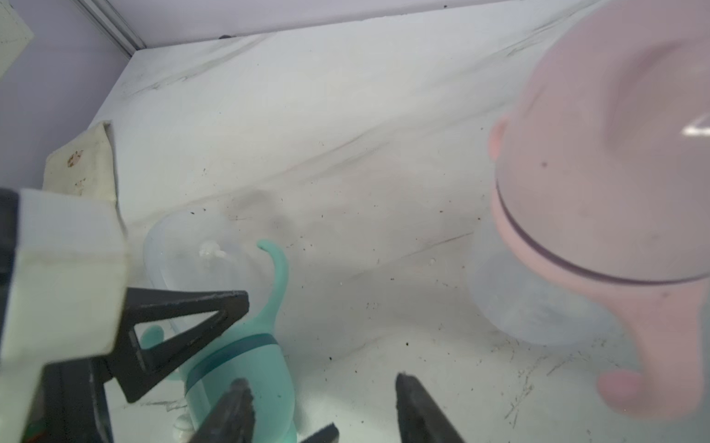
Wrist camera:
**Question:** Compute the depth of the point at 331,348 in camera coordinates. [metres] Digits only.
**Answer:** 0.240

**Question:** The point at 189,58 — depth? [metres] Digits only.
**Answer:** 0.465

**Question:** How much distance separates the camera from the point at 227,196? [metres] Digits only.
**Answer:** 0.330

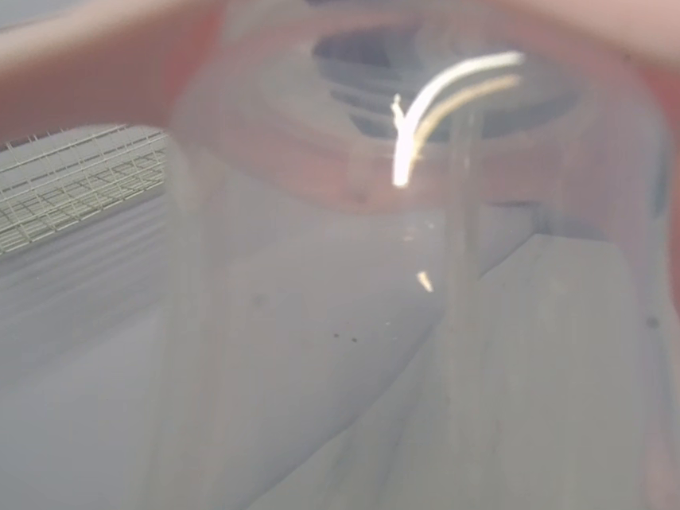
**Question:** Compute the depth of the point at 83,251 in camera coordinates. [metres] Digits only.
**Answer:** 0.489

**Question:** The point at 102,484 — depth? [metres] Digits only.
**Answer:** 0.516

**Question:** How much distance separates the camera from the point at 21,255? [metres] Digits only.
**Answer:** 0.466

